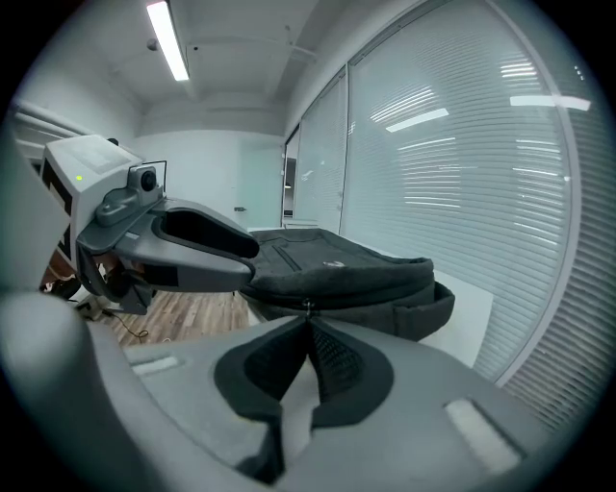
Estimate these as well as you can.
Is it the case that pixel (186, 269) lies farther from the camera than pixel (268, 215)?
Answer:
No.
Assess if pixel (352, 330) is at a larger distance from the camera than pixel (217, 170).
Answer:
No.
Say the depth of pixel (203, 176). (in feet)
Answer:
6.8 ft.
